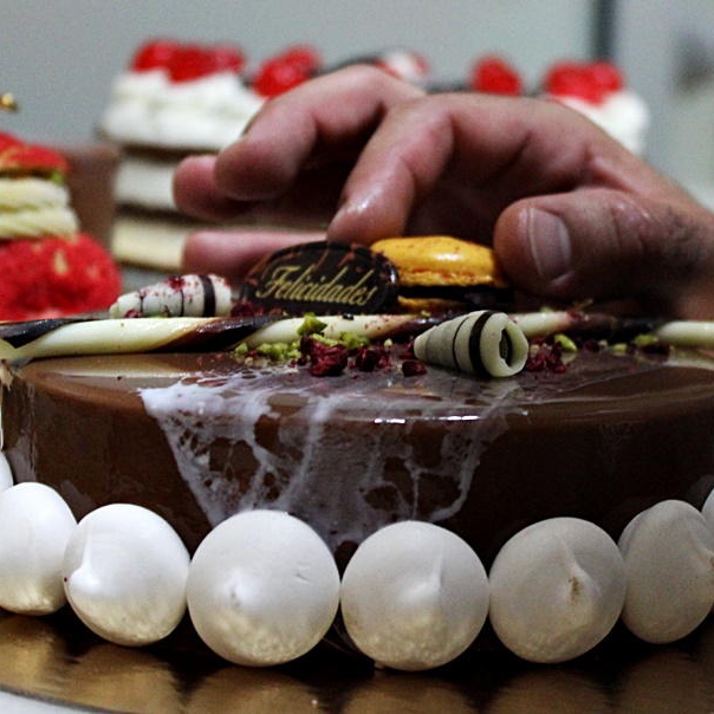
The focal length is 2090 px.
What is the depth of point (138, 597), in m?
0.459
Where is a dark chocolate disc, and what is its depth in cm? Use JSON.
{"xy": [323, 281], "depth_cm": 54.6}
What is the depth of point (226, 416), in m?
0.464
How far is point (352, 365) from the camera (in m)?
0.494
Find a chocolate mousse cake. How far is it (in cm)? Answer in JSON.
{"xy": [370, 439], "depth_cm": 46.1}
